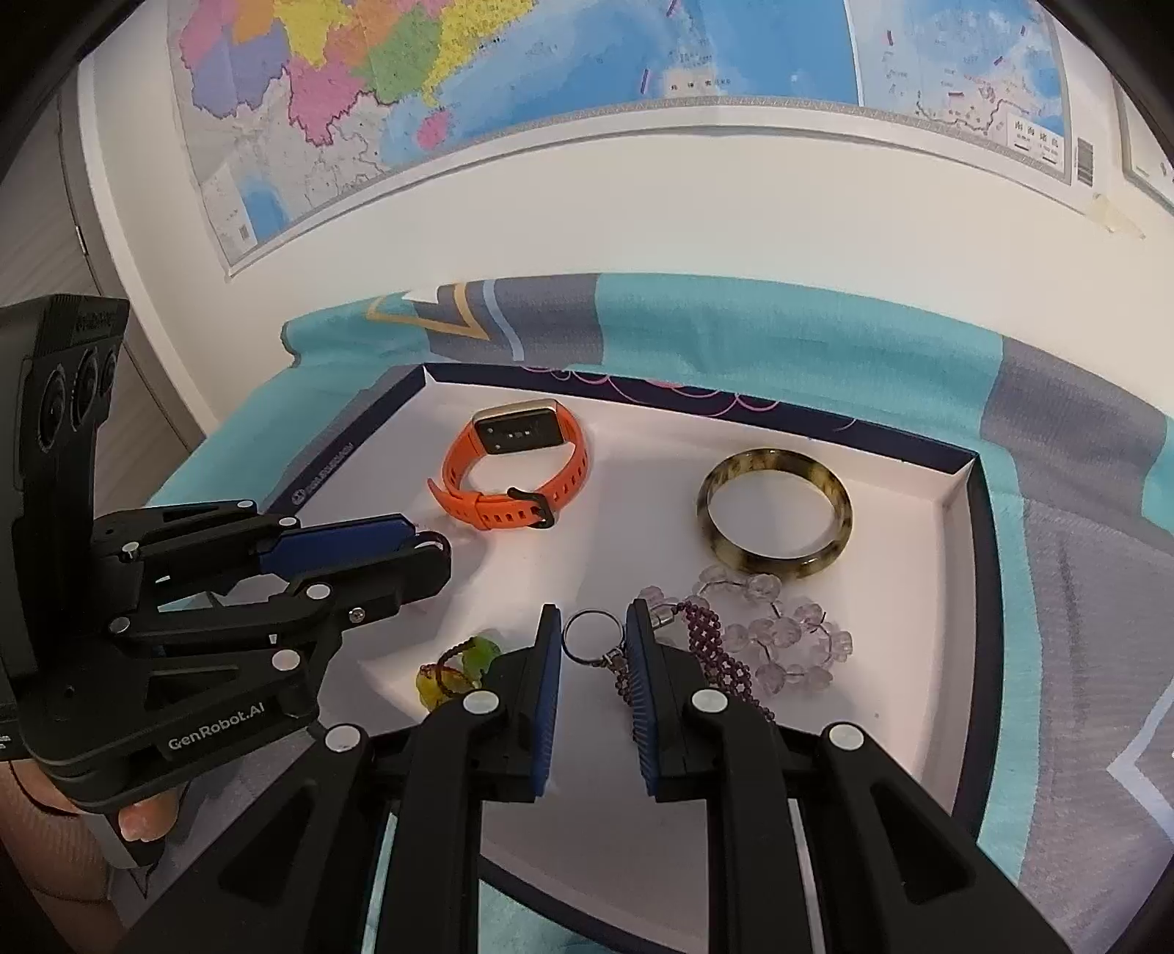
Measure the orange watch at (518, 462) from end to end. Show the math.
True size: about 6.7 cm
Edge pixels: (473, 526), (560, 403)
Size in the image = sqrt((560 - 473)^2 + (526 - 403)^2) = 151 px
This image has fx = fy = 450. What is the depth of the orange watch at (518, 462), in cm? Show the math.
Distance from the camera = focal length * true size / size in the image = 450 * 6.7 / 151 = 20.0 cm
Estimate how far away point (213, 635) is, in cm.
7.4
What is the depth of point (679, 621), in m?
0.132
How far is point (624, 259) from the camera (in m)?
0.257
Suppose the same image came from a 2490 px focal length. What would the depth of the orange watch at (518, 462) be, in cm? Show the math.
Distance from the camera = focal length * true size / size in the image = 2490 * 6.7 / 151 = 110.5 cm
